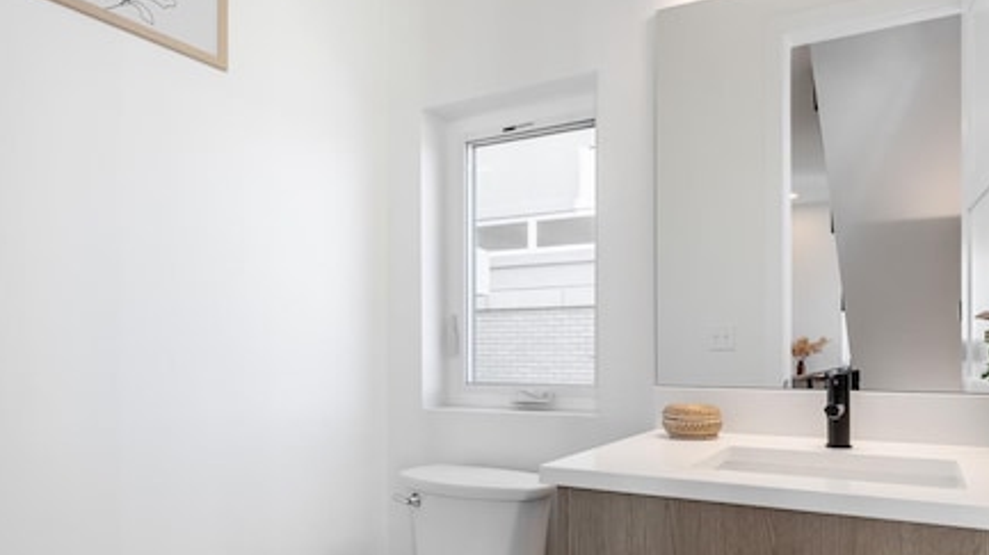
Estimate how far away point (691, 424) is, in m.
1.433
